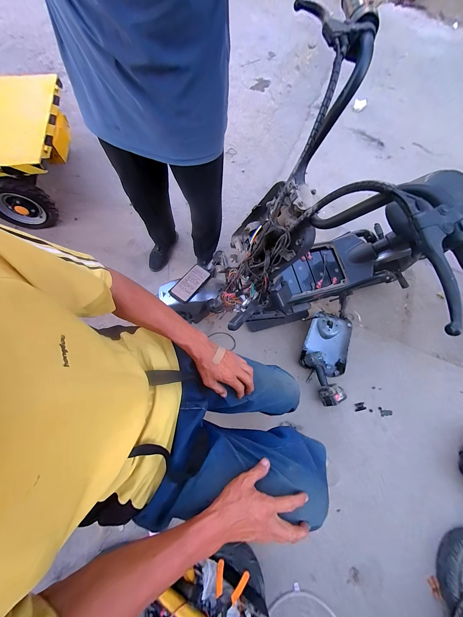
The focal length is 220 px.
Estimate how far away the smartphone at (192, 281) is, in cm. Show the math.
Opposite edges: (205, 269), (176, 300)
Actual span across the view: about 16.4 cm
Span in the image = sqrt((205 - 176)^2 + (300 - 269)^2) = 42 px
Depth = focal length * actual span / span in the image = 220 * 16.4 / 42 = 85.9 cm
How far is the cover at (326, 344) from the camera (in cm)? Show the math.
Opposite edges: (342, 318), (327, 377)
Actual span across the view: about 31.3 cm
Span in the image = sqrt((342 - 327)^2 + (377 - 318)^2) = 61 px
Depth = focal length * actual span / span in the image = 220 * 31.3 / 61 = 112.9 cm
